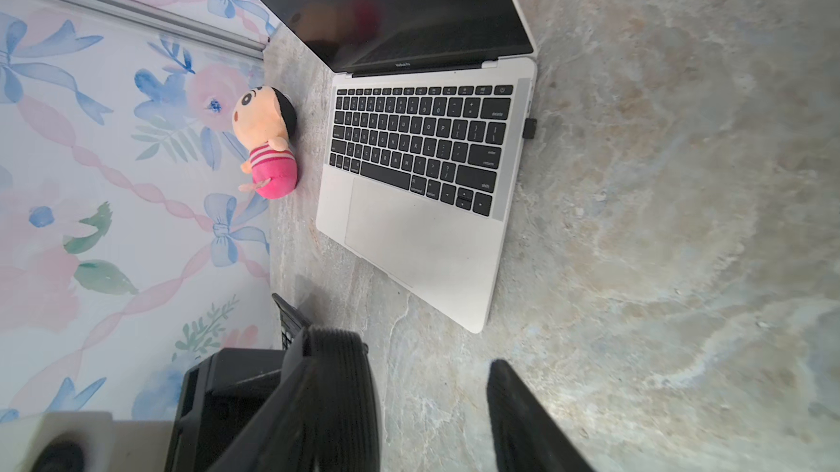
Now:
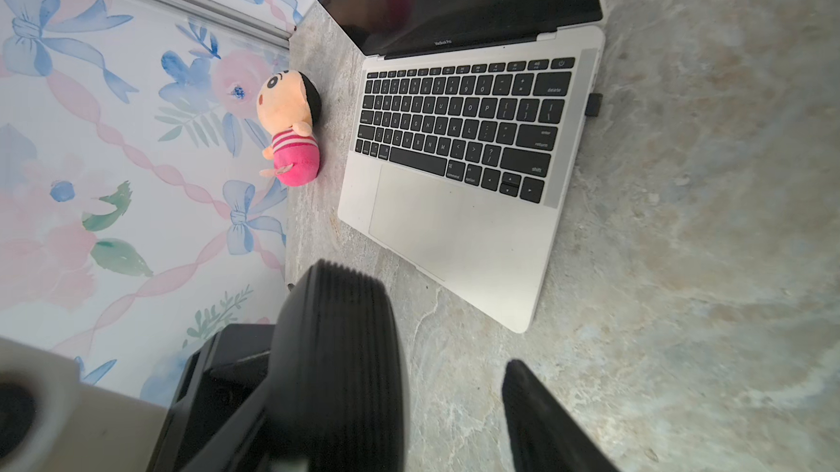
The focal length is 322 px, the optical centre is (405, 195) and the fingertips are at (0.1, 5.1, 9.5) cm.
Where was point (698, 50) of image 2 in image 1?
[610, 83]
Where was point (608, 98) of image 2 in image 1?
[542, 122]
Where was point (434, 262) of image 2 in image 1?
[404, 271]
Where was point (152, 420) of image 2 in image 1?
[163, 435]
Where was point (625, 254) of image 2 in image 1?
[559, 261]
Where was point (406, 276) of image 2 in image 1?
[380, 283]
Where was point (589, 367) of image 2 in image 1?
[534, 361]
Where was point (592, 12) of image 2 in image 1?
[525, 45]
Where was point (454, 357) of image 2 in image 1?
[424, 356]
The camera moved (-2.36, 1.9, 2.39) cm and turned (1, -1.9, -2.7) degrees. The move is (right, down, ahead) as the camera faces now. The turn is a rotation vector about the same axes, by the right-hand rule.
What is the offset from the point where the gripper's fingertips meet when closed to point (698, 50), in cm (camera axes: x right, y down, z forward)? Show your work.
Same point in image 1: (610, 83)
Lens distortion: small
Corrected for the turn = (610, 83) rotated by (-1, 1.9, 2.7) degrees = (629, 97)
Parallax in x = 629 - 698 = -69 px
Pixels from centre = 629 - 405 = 224 px
Depth = (focal length · move right - pixels from centre · move ahead) / parallax = (322 · (-2.36) - 224 · 2.39) / (-69) = (-759.92 - 535.36) / (-69) = -1295.28 / (-69) = 18.8 cm
Right of the camera ≈ 17.2 cm
Down from the camera ≈ -7.9 cm
Offset = (right, down, depth) - fingertips = (17.2, -7.9, 18.8) - (0.1, 5.1, 9.5) = (17.1, -13.0, 9.3) cm
Would closing now pinch that exact spot? no
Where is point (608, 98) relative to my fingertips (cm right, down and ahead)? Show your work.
Same point in image 1: (542, 122)
Lens distortion: small
Corrected for the turn = (542, 122) rotated by (-1, 1.9, 2.7) degrees = (557, 134)
Parallax in x = 557 - 608 = -51 px
Pixels from centre = 557 - 405 = 152 px
Depth = (focal length · move right - pixels from centre · move ahead) / parallax = (322 · (-2.36) - 152 · 2.39) / (-51) = (-759.92 - 363.28) / (-51) = -1123.2 / (-51) = 22.0 cm
Right of the camera ≈ 13.9 cm
Down from the camera ≈ -6.2 cm
Offset = (right, down, depth) - fingertips = (13.9, -6.2, 22.0) - (0.1, 5.1, 9.5) = (13.8, -11.3, 12.5) cm
Would closing now pinch that exact spot? no
